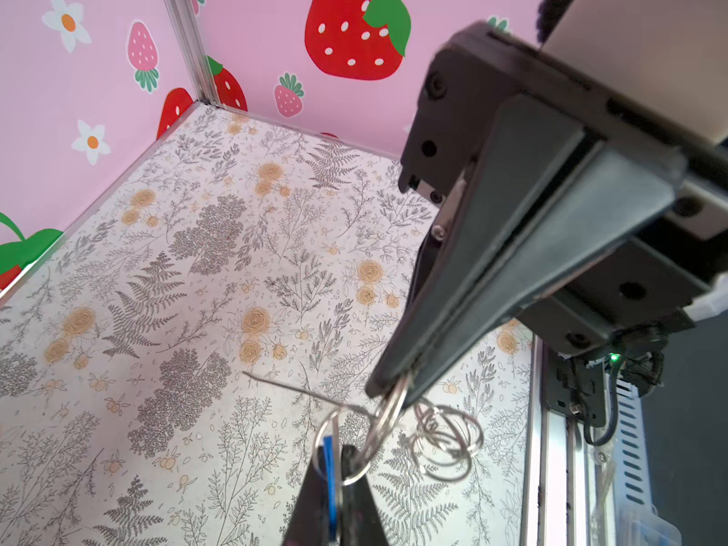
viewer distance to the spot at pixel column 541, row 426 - 0.391 m
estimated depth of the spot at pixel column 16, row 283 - 0.406 m
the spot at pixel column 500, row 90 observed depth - 0.092 m
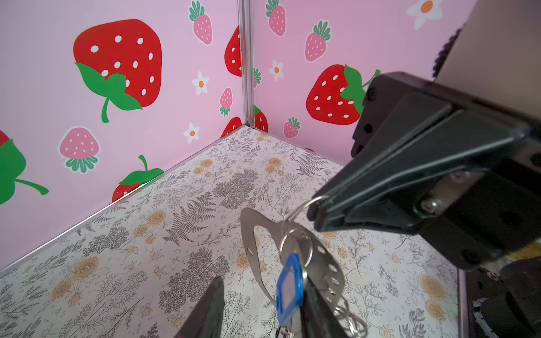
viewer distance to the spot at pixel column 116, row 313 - 0.321 m
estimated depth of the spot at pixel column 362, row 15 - 0.449 m
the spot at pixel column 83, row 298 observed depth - 0.336 m
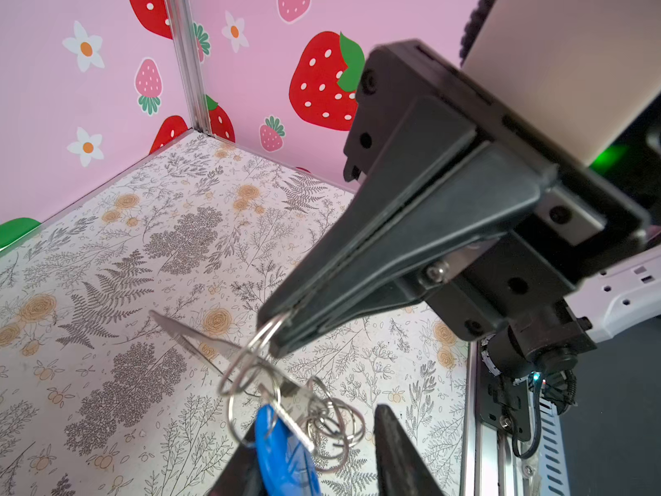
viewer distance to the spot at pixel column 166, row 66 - 0.615 m
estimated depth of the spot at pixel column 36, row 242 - 0.436 m
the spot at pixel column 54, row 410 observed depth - 0.306 m
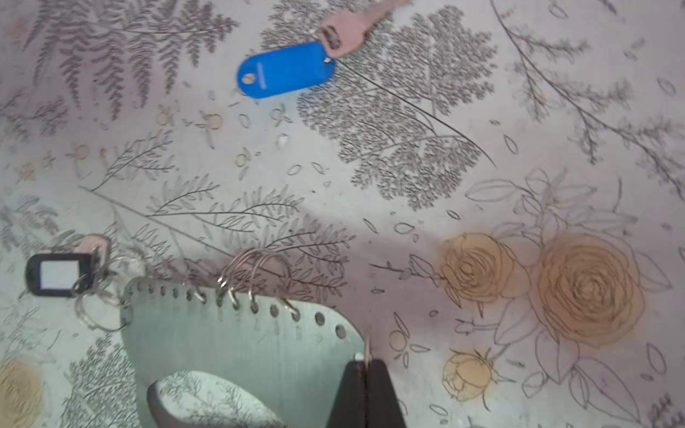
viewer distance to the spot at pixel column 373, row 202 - 0.167 m
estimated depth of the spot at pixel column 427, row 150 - 0.161 m
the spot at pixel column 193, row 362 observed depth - 0.177 m
